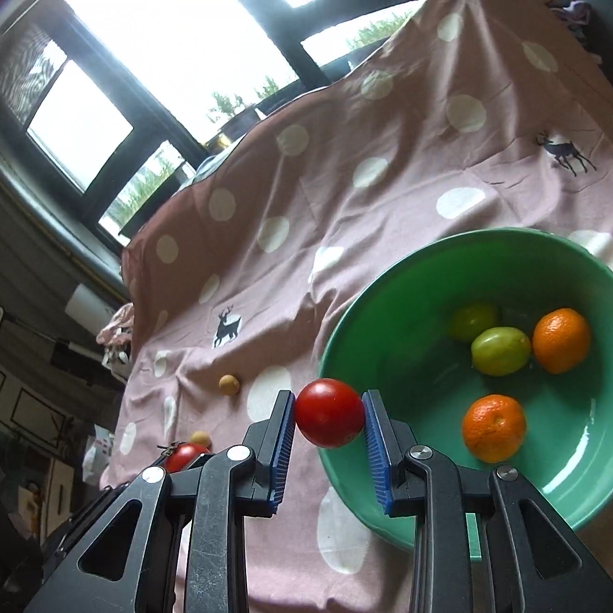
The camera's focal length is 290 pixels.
Q: I'd like to know the width of the tomato at [329, 411].
A: 1.1 in
Q: Which is the more distant of the green bowl and the tomato at [329, 411]?
A: the green bowl
Q: Give me the range from the camera to the pink cloth at [420, 147].
A: 15.3 in
